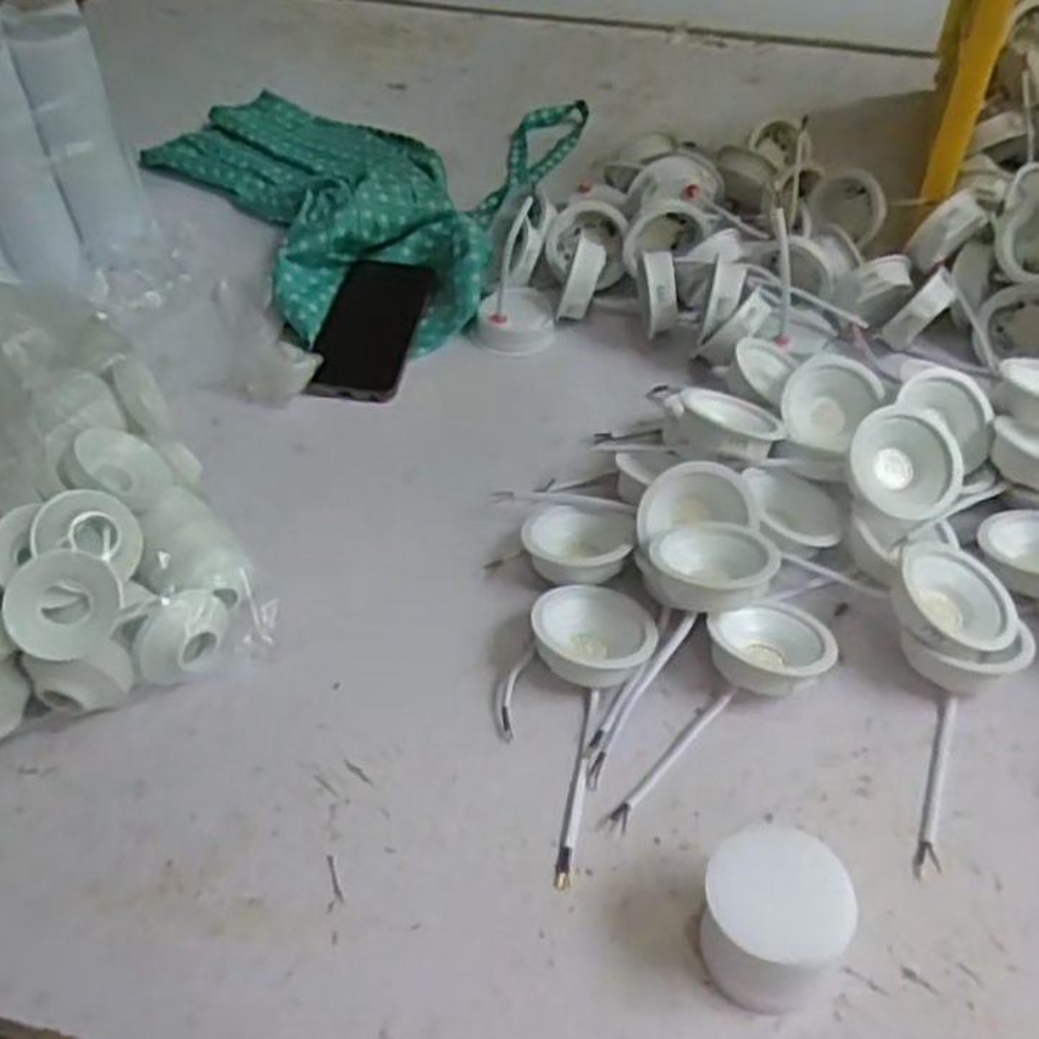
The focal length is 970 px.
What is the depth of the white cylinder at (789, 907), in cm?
44.4
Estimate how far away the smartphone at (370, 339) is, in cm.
79.5
